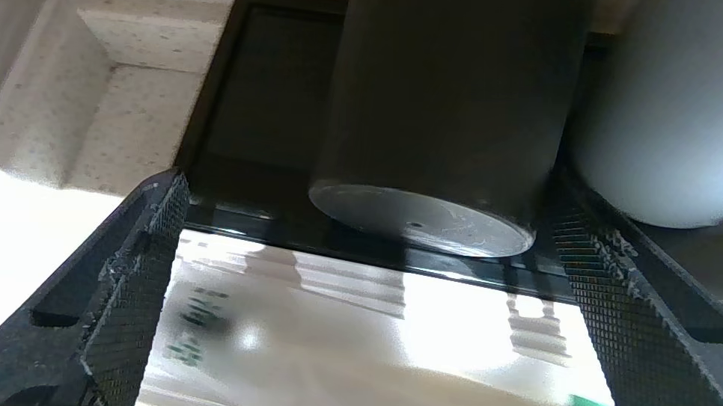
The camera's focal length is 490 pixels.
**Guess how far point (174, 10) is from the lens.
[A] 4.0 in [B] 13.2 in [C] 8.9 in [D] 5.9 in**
[C] 8.9 in

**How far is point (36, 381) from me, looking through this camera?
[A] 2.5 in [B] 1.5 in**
[A] 2.5 in

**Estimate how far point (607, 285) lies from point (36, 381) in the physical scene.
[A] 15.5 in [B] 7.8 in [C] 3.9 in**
[C] 3.9 in

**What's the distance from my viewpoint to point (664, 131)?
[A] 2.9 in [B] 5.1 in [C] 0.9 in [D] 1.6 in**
[B] 5.1 in

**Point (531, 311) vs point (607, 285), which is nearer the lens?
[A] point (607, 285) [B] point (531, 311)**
[A] point (607, 285)

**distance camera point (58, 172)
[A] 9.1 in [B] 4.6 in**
[A] 9.1 in

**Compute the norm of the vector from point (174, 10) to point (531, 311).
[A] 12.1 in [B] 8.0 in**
[B] 8.0 in

